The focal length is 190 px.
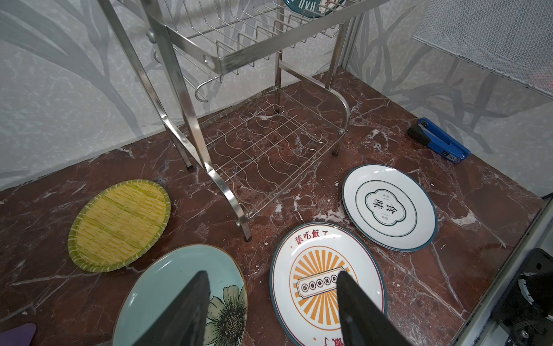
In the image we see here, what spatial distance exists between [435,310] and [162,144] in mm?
688

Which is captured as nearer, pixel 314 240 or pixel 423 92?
pixel 314 240

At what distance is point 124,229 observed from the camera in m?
0.388

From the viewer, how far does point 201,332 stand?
8.5cm

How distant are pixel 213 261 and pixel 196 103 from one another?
44.8 centimetres

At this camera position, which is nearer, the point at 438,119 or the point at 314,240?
the point at 314,240

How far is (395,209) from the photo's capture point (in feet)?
1.446

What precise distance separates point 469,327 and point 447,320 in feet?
0.111

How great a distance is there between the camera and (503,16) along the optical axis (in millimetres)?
419

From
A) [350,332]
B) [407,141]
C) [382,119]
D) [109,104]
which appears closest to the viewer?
[350,332]

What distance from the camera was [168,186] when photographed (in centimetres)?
45.7

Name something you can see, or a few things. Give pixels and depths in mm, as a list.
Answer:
- yellow ribbed plate [120, 221]: 397 mm
- teal flowered plate [168, 287]: 333 mm
- sunburst plate [322, 284]: 348 mm

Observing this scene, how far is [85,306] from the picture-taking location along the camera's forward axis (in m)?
0.323

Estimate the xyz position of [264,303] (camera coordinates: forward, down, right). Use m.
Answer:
(0.334, 0.211, -0.019)

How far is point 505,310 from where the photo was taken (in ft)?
1.089

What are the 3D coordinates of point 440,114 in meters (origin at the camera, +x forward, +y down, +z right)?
(0.631, -0.178, 0.539)

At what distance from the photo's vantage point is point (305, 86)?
0.718 meters

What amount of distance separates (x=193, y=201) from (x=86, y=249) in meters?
0.196
